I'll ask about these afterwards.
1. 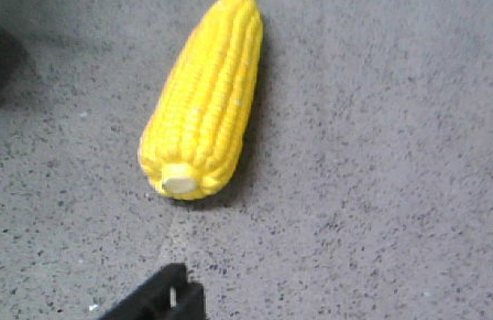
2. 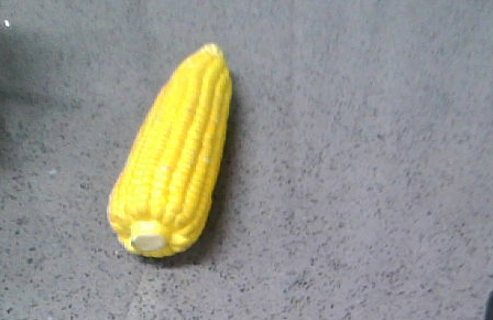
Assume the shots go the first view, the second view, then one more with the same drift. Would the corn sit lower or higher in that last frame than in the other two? Lower.
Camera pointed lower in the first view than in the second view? Yes.
